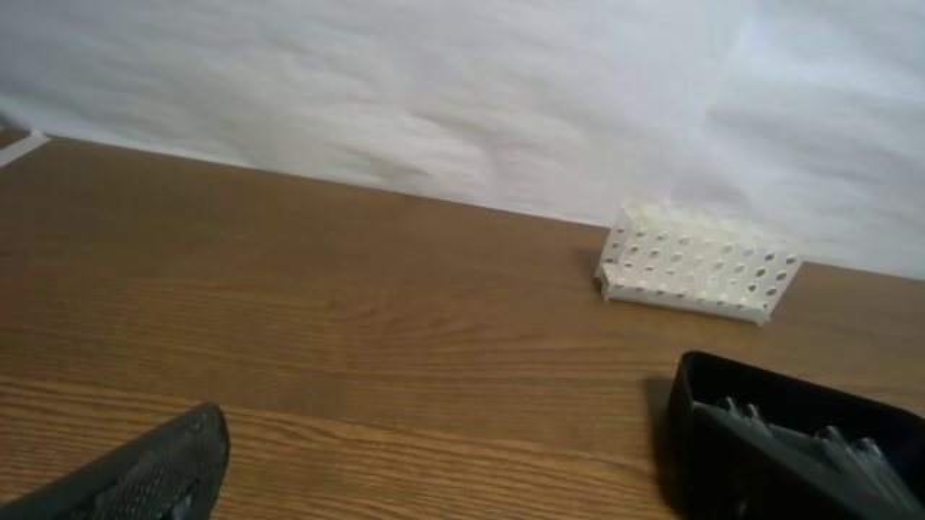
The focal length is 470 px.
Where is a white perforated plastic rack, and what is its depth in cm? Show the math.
Location: (691, 260)
Edges: (606, 246), (792, 276)
Size in pixels = sqrt((792 - 606)**2 + (276 - 246)**2) = 188 px
Actual size ~ 18.6 cm
Distance from the camera = focal length * actual size / size in pixels = 470 * 18.6 / 188 = 46.5 cm
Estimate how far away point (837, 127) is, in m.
0.57
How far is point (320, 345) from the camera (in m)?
0.36
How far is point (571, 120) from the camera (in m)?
0.58
